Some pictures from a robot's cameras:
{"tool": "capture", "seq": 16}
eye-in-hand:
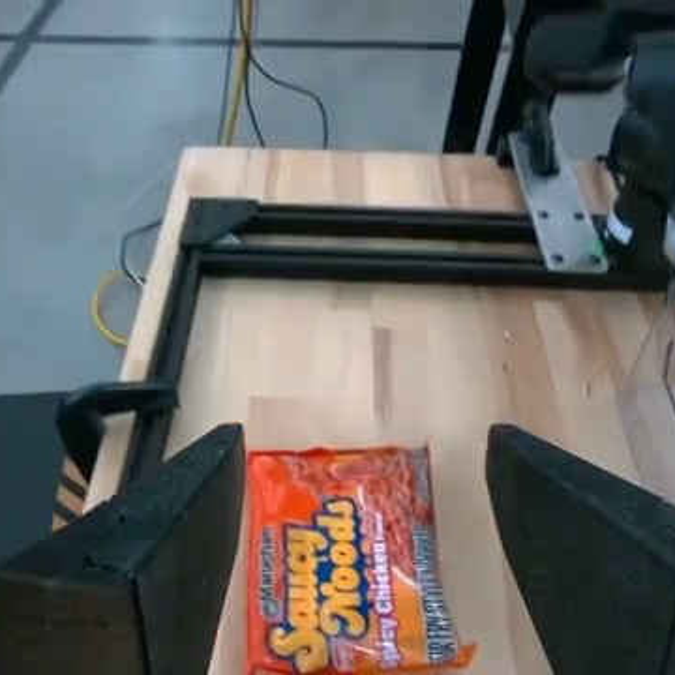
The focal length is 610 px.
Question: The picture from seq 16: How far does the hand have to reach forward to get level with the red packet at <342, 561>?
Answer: 7 inches

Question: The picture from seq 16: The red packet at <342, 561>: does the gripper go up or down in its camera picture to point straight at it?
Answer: down

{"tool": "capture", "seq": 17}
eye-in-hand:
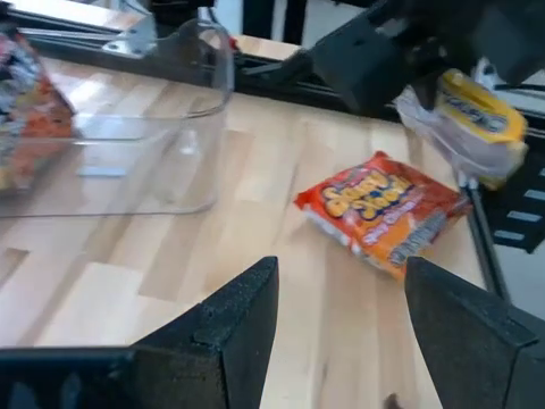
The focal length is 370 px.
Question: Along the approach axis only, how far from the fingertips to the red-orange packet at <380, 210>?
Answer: 7 inches

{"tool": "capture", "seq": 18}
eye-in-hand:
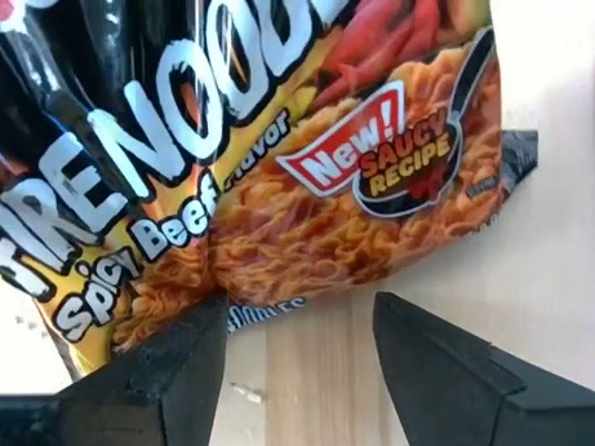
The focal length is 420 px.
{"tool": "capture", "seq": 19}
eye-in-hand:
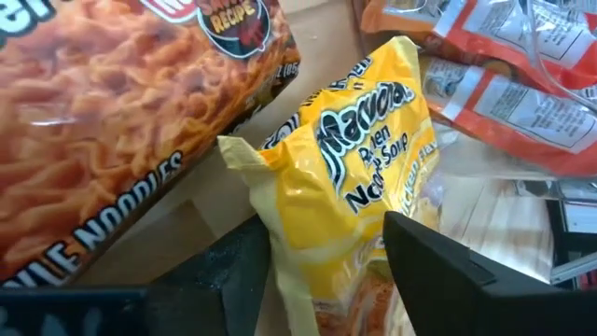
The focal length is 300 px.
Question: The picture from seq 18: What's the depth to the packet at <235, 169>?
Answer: 3 inches

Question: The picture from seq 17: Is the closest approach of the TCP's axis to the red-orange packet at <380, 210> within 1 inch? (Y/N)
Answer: N

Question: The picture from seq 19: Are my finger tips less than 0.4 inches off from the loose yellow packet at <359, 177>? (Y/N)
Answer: N

